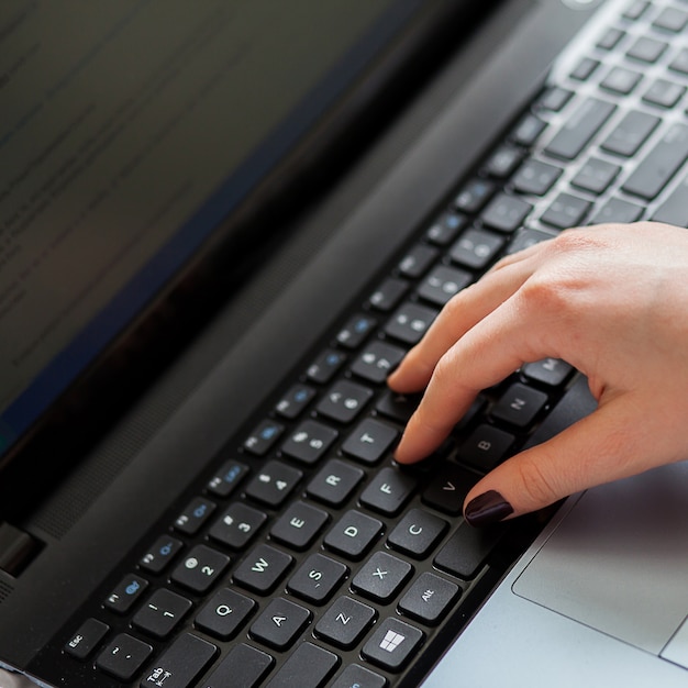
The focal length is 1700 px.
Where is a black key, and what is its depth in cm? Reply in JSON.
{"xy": [579, 129], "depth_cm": 66.8}
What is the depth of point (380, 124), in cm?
70.7
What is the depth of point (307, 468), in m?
0.588
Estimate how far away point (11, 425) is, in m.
0.589
